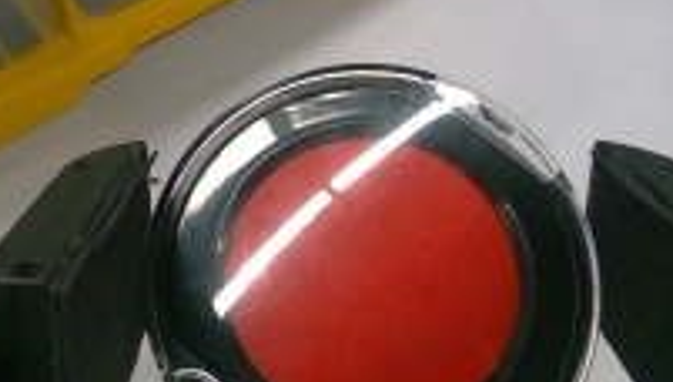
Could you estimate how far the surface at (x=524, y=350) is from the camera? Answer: The surface at (x=524, y=350) is at a depth of 3.3 inches.
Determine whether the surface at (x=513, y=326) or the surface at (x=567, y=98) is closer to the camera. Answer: Of the surface at (x=513, y=326) and the surface at (x=567, y=98), the one in front from the camera's view is the surface at (x=513, y=326).
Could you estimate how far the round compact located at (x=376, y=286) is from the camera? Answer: The round compact located at (x=376, y=286) sits 3.3 inches from the camera.
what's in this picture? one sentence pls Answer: A round black case with a clear lid and a red disc inside sits between two dark gripper fingers on a pale surface.
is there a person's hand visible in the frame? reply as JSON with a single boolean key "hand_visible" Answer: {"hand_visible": false}
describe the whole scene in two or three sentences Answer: A wrist or gripper camera looks at a round, glossy container with a clear lid, a black rim and a red center, with a bright streak of light reflected across it. Dark gripper fingers are on the left and right. The surface is a plain pale grey, and part of a yellow plastic object shows in the top left corner.
